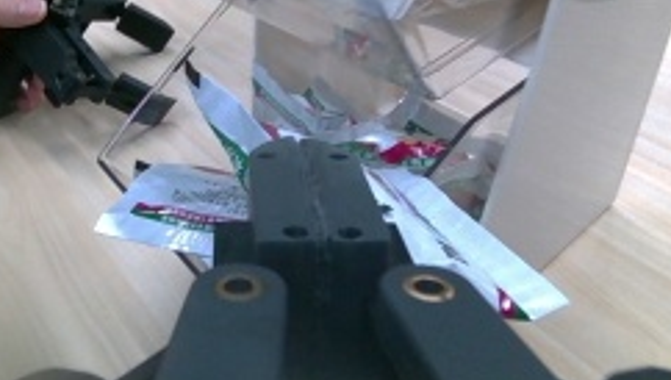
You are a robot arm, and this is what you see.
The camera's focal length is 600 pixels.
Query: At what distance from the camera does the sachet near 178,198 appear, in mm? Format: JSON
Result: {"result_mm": 224}
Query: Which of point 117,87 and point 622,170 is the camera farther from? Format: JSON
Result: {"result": "point 117,87"}
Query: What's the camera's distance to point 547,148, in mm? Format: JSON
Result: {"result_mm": 222}
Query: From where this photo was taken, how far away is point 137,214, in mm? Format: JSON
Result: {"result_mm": 215}
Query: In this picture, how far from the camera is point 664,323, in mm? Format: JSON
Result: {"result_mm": 270}
